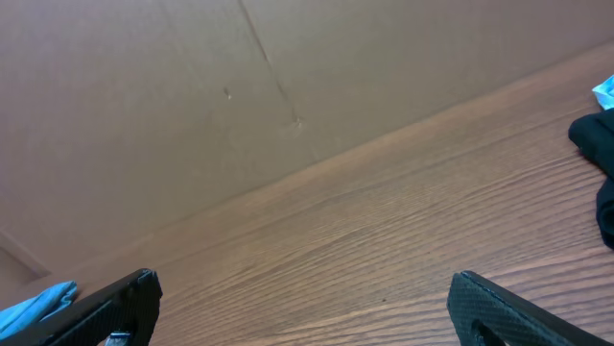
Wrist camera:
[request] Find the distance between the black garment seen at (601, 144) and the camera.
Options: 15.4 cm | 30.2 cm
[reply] 30.2 cm
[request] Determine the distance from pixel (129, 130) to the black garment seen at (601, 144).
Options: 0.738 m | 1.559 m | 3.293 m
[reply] 0.738 m
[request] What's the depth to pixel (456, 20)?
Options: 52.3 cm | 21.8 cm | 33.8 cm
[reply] 52.3 cm
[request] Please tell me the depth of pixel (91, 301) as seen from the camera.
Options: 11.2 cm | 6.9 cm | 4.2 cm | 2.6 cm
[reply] 6.9 cm
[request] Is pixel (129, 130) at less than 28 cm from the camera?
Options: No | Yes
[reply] No
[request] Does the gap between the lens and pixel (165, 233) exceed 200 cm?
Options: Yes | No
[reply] No
